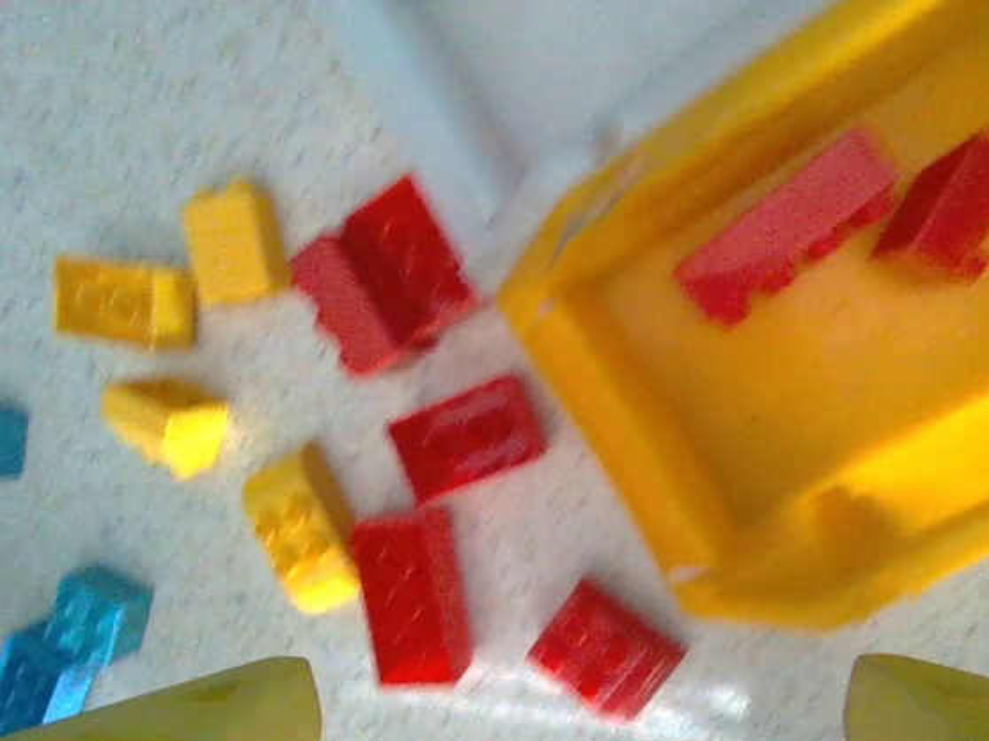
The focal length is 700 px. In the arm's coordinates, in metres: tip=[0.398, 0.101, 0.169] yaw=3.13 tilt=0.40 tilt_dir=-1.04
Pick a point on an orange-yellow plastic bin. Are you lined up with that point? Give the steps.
Orange-yellow plastic bin: at (603, 426)
Where the gripper would land: (662, 504)
Offset right in the image ≈ -0.017 m
Offset up in the image ≈ 0.024 m
Image right, in the arm's axes = (cos(yaw), sin(yaw)) = (cos(3.13), sin(3.13)) = (-1.000, 0.012)
Image up, in the arm's axes = (-sin(yaw), cos(yaw)) = (-0.012, -1.000)
Move = offset right · image right + offset up · image up = -0.017 · (-1.000, 0.012) + 0.024 · (-0.012, -1.000) = (0.017, -0.024) m
Goal = tip + move = (0.398, 0.101) + (0.017, -0.024) = (0.415, 0.077) m
Length of the move = √(0.017² + (-0.024)²) = 0.029 m
Lined up (within 0.02 m)? 0.029 ≥ 0.02, so no
